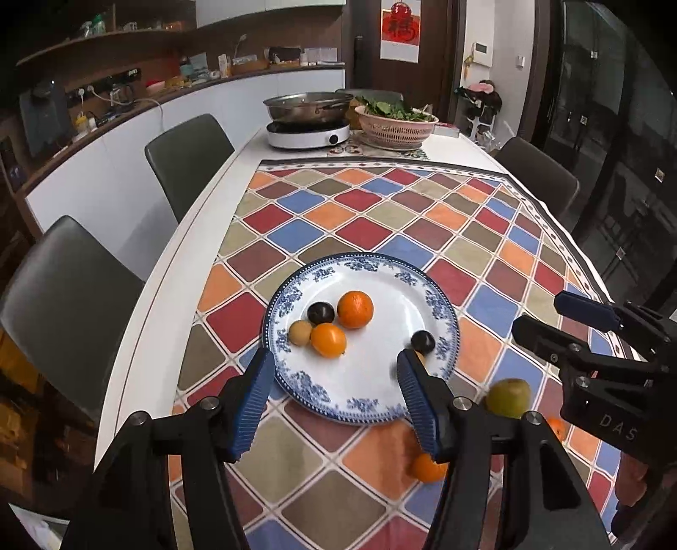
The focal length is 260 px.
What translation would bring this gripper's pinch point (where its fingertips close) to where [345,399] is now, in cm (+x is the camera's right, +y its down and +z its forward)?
(1.0, 7.0, 9.8)

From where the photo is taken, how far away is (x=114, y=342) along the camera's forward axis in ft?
1.621

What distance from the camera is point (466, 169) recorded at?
1.997 feet

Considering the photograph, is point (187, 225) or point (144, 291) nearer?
point (144, 291)

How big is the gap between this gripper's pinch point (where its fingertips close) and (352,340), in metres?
0.150

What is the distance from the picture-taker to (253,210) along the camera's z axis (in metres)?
0.455

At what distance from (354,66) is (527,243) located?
6.902 ft

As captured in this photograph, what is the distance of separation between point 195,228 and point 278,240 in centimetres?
18.0

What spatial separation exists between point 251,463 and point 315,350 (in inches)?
5.37

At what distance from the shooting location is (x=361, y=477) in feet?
0.610

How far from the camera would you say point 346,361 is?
26.2 cm

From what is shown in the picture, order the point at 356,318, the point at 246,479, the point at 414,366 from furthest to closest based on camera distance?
the point at 356,318 > the point at 246,479 > the point at 414,366

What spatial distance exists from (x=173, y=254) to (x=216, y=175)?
1.032 feet

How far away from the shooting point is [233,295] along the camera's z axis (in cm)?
32.4

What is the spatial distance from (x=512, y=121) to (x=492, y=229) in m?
1.756

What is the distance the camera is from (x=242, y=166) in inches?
23.72

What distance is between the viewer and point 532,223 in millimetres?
451

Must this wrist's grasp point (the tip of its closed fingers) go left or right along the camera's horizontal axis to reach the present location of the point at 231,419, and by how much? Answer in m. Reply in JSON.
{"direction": "left", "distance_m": 0.034}

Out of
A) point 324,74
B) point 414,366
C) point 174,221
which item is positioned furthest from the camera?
point 324,74

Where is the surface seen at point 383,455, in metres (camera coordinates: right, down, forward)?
(0.044, 0.153, 0.199)

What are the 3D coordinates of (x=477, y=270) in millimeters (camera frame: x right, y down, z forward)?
(214, -27, 350)

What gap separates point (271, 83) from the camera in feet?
4.406

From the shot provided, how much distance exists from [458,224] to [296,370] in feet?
1.221

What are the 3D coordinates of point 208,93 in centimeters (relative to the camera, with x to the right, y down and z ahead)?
(-80.5, -123.2, 116.1)

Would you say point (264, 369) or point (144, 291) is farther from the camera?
point (144, 291)

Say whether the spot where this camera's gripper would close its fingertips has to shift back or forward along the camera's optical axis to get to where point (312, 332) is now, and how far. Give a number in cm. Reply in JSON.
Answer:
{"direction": "forward", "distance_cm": 12.8}

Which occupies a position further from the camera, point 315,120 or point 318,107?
point 315,120
